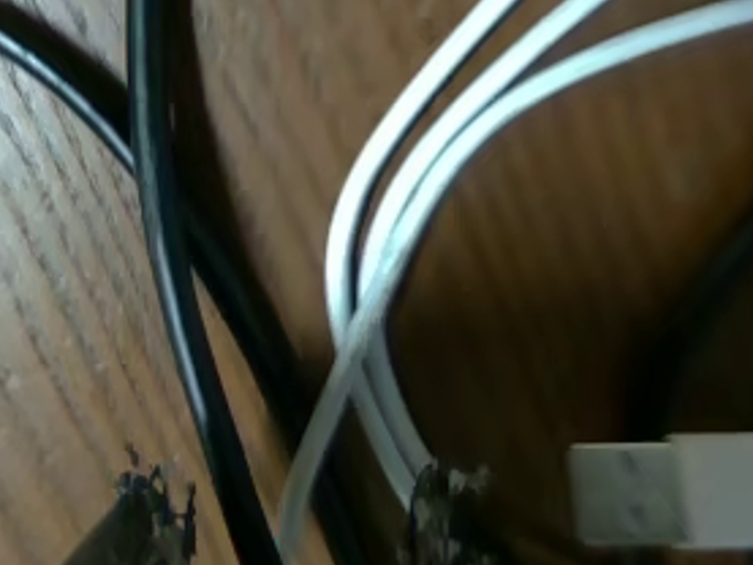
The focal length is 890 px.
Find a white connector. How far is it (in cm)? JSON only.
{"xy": [699, 490], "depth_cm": 10.9}
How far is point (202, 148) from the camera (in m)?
0.11
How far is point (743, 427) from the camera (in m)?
0.12
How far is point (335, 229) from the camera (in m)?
0.11
